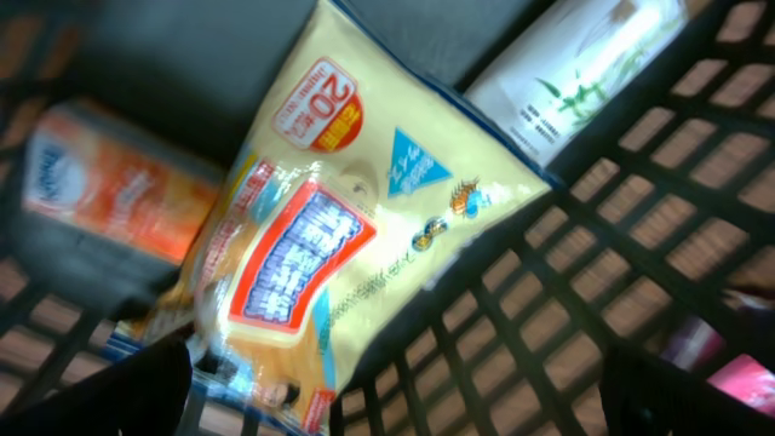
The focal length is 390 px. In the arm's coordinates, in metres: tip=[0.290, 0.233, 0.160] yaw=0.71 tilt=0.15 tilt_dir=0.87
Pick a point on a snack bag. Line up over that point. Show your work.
Snack bag: at (375, 179)
Going straight down, the gripper lands at: (355, 202)
Offset right in the image ≈ 0.010 m
Offset up in the image ≈ 0.010 m
Image right, in the arm's axes = (cos(yaw), sin(yaw)) = (cos(0.71), sin(0.71)) = (0.758, 0.652)
Image up, in the arm's axes = (-sin(yaw), cos(yaw)) = (-0.652, 0.758)
Move = offset right × image right + offset up × image up = 0.010 × (0.758, 0.652) + 0.010 × (-0.652, 0.758) = (0.001, 0.014) m
Target = tip + move = (0.290, 0.233) + (0.001, 0.014) = (0.291, 0.247) m
Distance to move = √(0.001² + 0.014²) = 0.014 m
Lined up to begin with (within 0.02 m)? 0.014 < 0.02, so yes
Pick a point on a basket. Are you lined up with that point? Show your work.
Basket: at (620, 254)
Going straight down, the gripper lands at: (355, 202)
Offset right in the image ≈ 0.122 m
Offset up in the image ≈ -0.022 m
Image right, in the arm's axes = (cos(yaw), sin(yaw)) = (cos(0.71), sin(0.71)) = (0.758, 0.652)
Image up, in the arm's axes = (-sin(yaw), cos(yaw)) = (-0.652, 0.758)
Move = offset right × image right + offset up × image up = 0.122 × (0.758, 0.652) + (-0.022) × (-0.652, 0.758) = (0.107, 0.063) m
Target = tip + move = (0.290, 0.233) + (0.107, 0.063) = (0.397, 0.296) m
Distance to move = √(0.107² + 0.063²) = 0.124 m
Lined up (within 0.02 m)? 0.124 ≥ 0.02, so no
